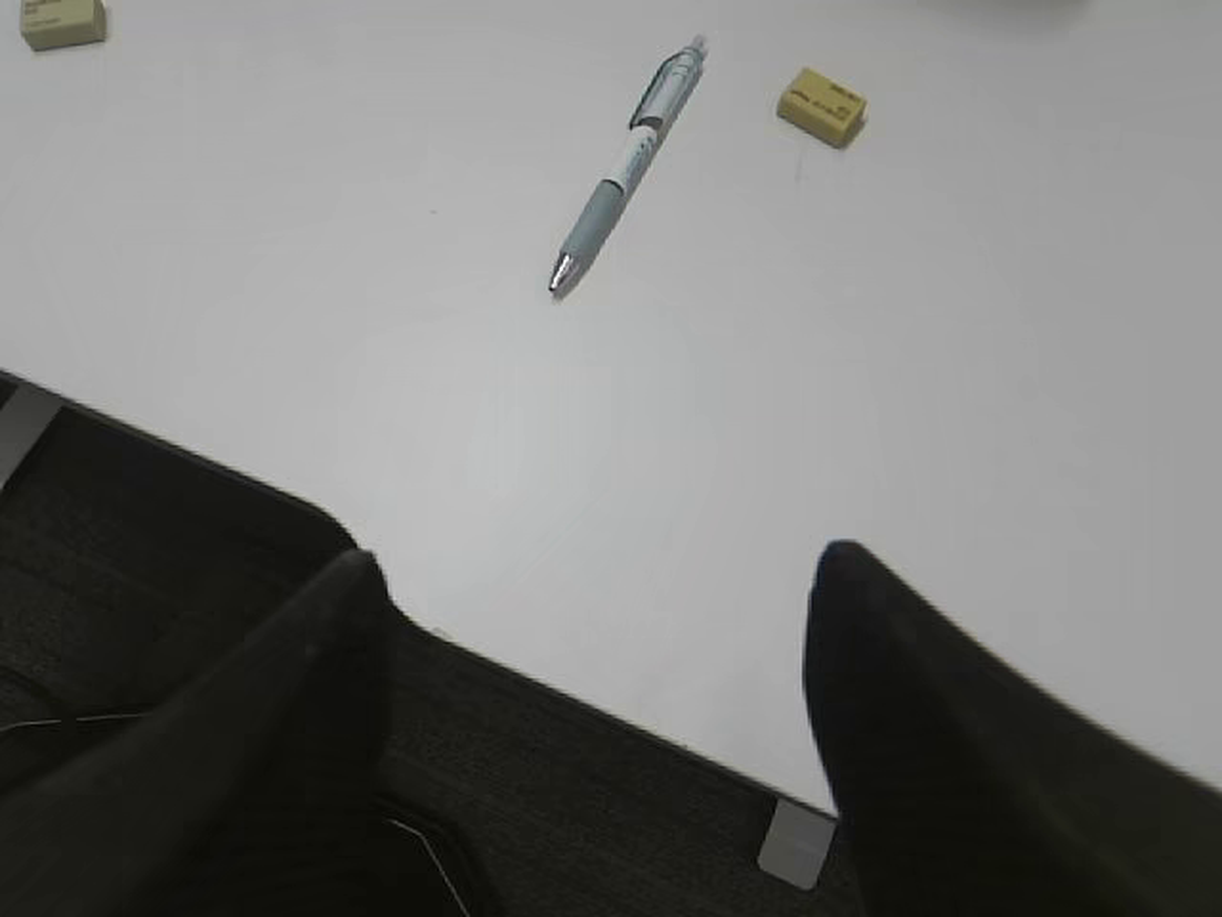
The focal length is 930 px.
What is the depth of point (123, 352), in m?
0.351
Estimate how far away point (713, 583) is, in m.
0.320
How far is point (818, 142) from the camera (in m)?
0.401
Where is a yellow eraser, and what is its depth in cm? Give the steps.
Location: (816, 104)
Opposite edges: (788, 88), (858, 127)
Apparent size = sqrt((858 - 788)^2 + (127 - 88)^2) = 80 px
True size ≈ 3.4 cm
Depth = focal length * true size / apparent size = 930 * 3.4 / 80 = 39.5 cm
